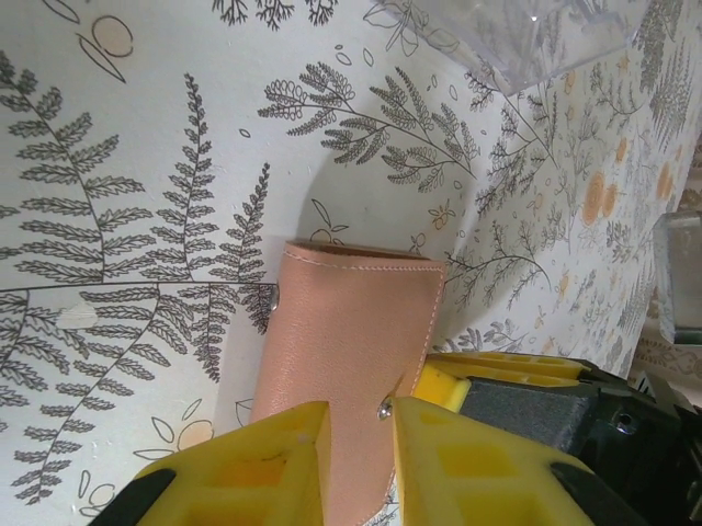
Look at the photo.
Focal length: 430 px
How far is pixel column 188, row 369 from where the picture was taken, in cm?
11.3 cm.
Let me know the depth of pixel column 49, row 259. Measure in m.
0.085 m.
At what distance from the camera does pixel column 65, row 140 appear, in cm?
8.2 cm.
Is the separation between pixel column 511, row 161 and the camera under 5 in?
No.
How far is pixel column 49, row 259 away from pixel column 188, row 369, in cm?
4.4 cm.
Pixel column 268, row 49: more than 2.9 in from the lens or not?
Yes.
